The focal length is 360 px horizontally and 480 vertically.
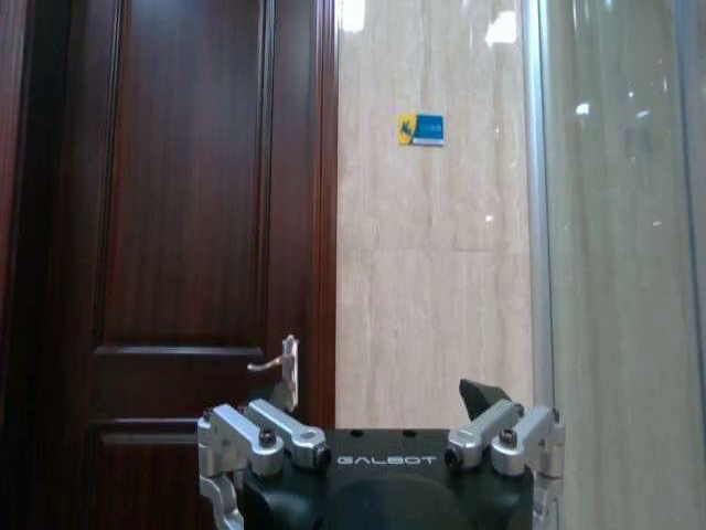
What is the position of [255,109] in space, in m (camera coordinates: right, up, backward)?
(-0.290, 0.344, -1.020)

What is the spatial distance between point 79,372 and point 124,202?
1.147ft

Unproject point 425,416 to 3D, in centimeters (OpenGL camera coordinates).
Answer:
(16.8, -26.8, -86.9)

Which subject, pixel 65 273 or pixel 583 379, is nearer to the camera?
pixel 583 379

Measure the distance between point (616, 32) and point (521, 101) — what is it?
23.2 cm

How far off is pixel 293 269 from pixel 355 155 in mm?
286

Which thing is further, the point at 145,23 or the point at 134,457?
the point at 145,23

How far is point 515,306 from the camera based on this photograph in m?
0.915

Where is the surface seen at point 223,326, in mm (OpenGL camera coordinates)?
(-356, -113, -952)

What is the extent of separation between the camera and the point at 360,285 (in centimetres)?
89.1

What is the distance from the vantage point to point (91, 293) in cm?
93.2

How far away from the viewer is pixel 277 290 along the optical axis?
972 mm

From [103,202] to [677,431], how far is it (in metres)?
1.302

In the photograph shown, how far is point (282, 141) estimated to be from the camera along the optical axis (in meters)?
1.016

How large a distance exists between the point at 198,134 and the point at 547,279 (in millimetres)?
983

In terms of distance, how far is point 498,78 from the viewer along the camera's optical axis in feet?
3.213

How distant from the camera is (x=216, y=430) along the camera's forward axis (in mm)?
149

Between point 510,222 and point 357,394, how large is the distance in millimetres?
520

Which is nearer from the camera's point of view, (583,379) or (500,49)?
(583,379)

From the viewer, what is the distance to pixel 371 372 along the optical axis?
870 millimetres

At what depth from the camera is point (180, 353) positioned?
0.932 meters
